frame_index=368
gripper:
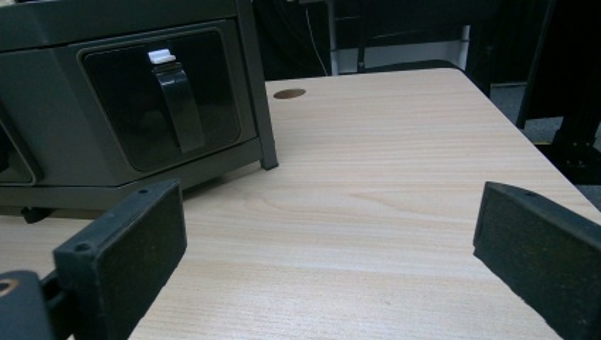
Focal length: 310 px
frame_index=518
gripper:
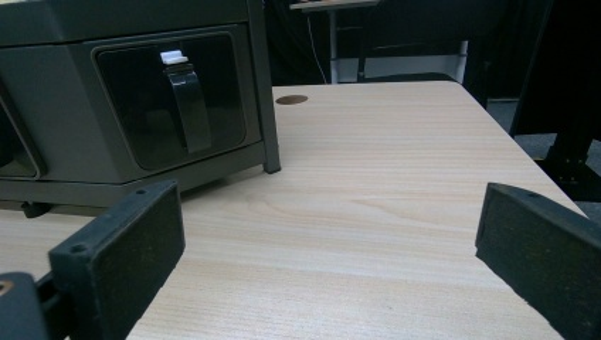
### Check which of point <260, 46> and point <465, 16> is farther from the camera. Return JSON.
{"value": "point <465, 16>"}

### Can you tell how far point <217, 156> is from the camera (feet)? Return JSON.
{"value_ft": 0.9}

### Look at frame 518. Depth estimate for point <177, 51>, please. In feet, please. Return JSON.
{"value_ft": 0.7}

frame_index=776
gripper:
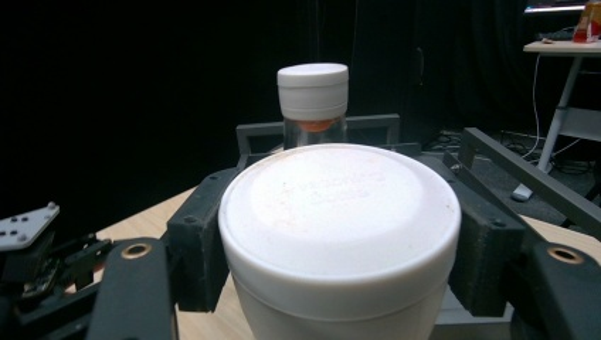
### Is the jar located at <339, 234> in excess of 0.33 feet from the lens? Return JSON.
{"value": false}

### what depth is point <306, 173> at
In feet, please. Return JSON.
{"value_ft": 0.3}

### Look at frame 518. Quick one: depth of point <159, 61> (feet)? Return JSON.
{"value_ft": 0.7}

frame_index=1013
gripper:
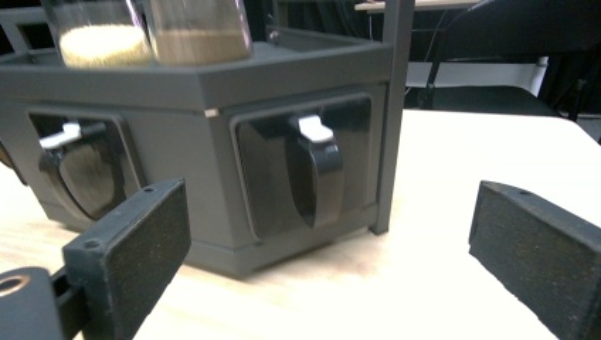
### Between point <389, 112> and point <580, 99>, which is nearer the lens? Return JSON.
{"value": "point <389, 112>"}

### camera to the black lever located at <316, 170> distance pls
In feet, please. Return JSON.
{"value_ft": 0.5}

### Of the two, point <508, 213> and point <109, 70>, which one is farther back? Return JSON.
{"value": "point <109, 70>"}

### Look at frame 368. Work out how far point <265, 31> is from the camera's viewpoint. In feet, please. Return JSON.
{"value_ft": 6.9}

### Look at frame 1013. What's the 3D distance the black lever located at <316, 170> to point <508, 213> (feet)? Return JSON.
{"value_ft": 0.3}

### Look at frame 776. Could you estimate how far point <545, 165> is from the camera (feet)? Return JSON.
{"value_ft": 5.4}

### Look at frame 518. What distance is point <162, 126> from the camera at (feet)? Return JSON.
{"value_ft": 0.8}

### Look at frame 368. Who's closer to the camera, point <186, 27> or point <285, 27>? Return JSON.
{"value": "point <186, 27>"}

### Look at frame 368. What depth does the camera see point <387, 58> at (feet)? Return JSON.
{"value_ft": 6.1}

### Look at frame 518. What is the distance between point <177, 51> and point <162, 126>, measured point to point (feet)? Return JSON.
{"value_ft": 0.2}

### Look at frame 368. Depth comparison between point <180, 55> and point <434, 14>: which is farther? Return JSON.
{"value": "point <434, 14>"}

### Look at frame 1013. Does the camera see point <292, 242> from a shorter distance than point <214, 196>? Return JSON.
{"value": false}

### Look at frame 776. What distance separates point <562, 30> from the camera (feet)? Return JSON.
{"value_ft": 4.8}

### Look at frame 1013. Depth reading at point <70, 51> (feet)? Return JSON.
{"value_ft": 0.7}

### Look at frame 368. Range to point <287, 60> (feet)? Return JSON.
{"value_ft": 7.2}

